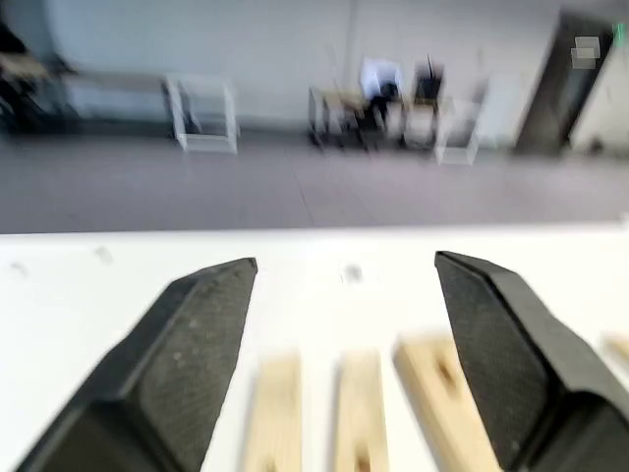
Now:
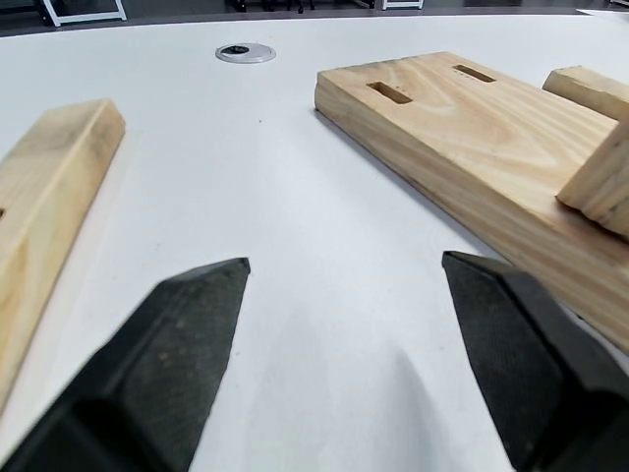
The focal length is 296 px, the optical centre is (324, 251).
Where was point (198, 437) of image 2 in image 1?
on the gripper
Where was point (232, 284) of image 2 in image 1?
on the gripper
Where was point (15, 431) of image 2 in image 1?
out of view
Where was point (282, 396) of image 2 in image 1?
out of view
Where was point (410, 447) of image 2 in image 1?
out of view
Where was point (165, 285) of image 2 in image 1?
on the gripper
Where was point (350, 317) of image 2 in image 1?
out of view
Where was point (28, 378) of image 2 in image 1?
out of view
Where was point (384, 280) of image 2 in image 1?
out of view
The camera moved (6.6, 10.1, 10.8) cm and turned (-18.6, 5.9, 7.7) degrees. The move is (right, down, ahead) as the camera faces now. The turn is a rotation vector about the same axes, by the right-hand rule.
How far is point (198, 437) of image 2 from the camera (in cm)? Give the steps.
In image 1: it moves with the camera, so can't triangulate
Depth ≈ 6.8 cm
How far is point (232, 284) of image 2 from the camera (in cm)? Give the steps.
In image 1: it moves with the camera, so can't triangulate
Depth ≈ 8.7 cm
